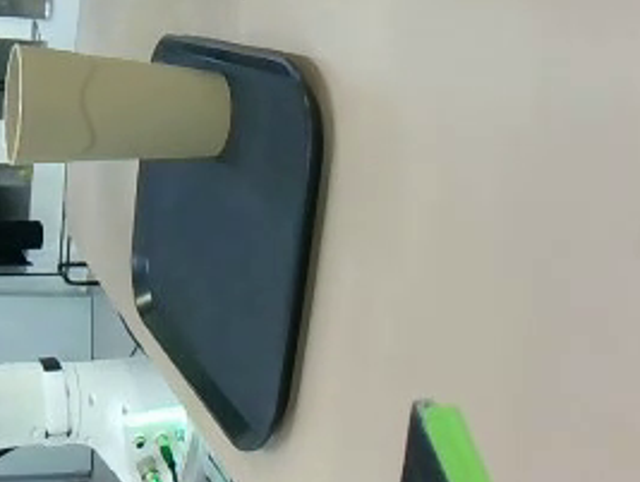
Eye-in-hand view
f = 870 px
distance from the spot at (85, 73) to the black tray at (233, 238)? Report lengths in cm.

~15.7 cm

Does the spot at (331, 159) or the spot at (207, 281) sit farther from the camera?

the spot at (207, 281)

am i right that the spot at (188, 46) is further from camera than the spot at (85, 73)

yes

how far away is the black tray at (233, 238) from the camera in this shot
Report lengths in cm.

~61.7 cm

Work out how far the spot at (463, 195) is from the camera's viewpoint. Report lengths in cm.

~39.0 cm

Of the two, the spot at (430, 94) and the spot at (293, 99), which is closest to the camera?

the spot at (430, 94)

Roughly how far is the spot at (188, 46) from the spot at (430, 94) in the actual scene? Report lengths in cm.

~31.2 cm

